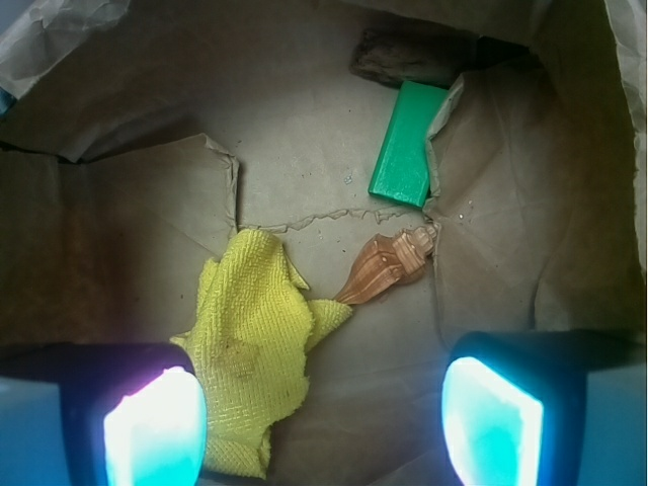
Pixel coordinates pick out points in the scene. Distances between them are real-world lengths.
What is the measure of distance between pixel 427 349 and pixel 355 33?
0.17m

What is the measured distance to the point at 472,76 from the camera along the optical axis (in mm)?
160

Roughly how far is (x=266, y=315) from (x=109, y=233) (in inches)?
4.48

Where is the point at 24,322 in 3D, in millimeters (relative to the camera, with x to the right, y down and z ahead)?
(-142, 37, 156)

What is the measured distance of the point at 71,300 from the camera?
0.18 meters

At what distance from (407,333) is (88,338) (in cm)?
18.3

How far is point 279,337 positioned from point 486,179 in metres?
0.14

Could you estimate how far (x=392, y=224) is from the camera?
0.607ft

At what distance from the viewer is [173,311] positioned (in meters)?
0.19

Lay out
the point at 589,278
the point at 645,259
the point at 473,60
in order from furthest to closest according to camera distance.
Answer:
the point at 473,60 → the point at 589,278 → the point at 645,259

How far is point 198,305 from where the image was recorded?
0.18 m

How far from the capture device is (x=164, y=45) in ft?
0.47

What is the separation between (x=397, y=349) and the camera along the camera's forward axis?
0.18m

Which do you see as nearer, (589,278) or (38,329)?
(589,278)

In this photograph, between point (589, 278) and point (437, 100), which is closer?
point (589, 278)

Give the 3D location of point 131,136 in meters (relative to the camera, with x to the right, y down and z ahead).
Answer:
(-0.101, -0.064, 0.186)

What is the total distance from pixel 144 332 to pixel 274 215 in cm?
10.6

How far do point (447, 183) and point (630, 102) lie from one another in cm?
9.2

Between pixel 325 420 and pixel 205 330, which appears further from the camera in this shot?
pixel 325 420

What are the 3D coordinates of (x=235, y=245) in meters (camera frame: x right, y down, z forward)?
(-0.034, -0.001, 0.158)

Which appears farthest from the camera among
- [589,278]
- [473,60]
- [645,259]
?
[473,60]

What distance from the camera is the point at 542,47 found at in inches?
4.37

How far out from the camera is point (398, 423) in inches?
7.03
